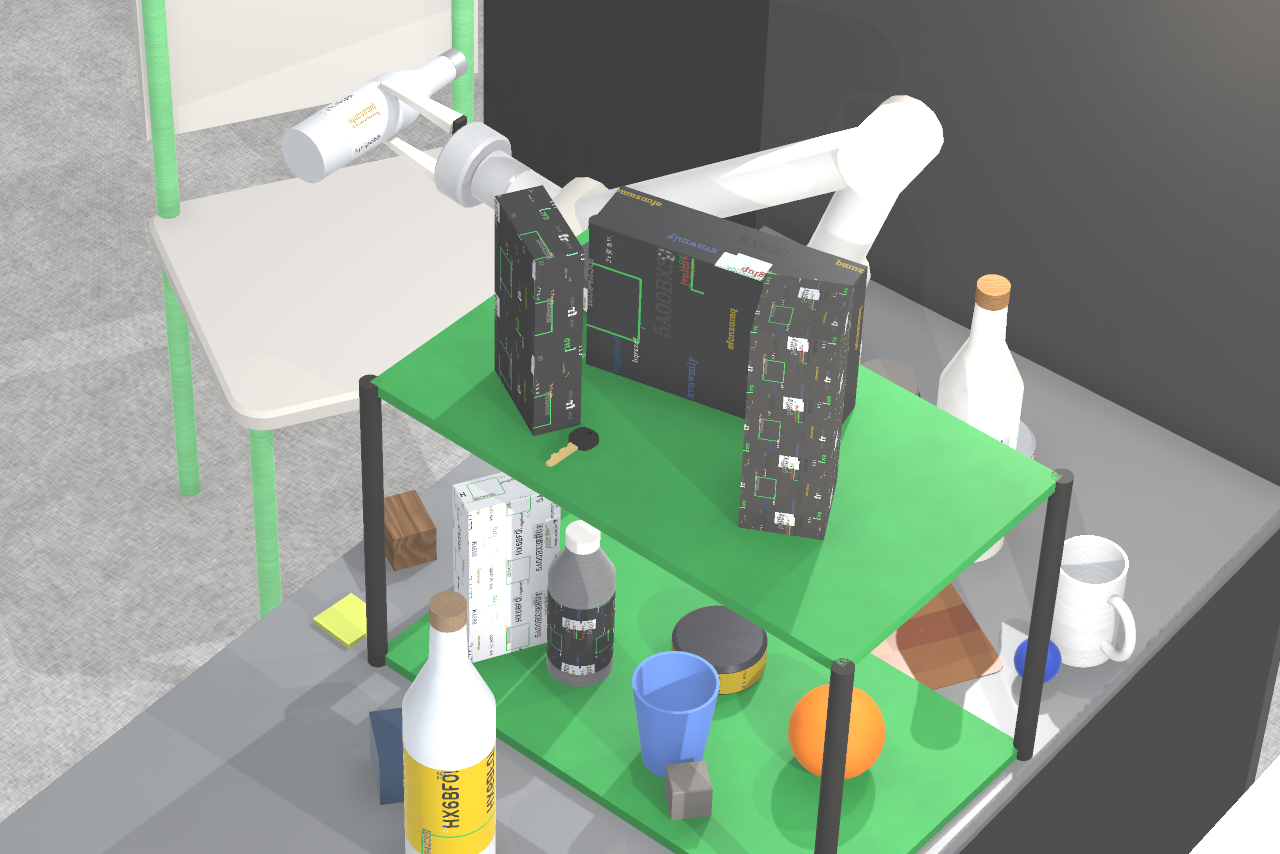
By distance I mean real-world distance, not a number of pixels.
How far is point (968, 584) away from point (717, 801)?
0.371 metres

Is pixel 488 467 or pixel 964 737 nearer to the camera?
pixel 964 737

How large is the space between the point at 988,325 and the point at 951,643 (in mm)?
297

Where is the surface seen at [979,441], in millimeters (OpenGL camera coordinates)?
(279, -12, -2910)

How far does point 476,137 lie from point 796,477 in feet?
2.861

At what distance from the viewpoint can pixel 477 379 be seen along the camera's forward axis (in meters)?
2.951

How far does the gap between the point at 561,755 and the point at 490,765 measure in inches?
7.33

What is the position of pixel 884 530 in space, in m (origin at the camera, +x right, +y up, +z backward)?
(0.195, -0.083, -2.827)

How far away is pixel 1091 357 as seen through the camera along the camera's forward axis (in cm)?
344.2

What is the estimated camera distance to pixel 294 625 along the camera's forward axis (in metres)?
3.192

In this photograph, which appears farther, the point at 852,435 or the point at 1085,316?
the point at 1085,316

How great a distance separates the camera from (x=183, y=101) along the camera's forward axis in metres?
4.221

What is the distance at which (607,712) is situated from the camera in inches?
122.28

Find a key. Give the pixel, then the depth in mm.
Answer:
[576, 442], 2890 mm

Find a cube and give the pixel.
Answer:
(688, 790)

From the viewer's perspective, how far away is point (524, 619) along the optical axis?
3.137 meters

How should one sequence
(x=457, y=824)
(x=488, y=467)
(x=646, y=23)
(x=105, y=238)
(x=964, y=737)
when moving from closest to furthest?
1. (x=457, y=824)
2. (x=964, y=737)
3. (x=488, y=467)
4. (x=646, y=23)
5. (x=105, y=238)

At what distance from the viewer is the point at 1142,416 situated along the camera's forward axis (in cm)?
343.9

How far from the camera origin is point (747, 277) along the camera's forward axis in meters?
2.825
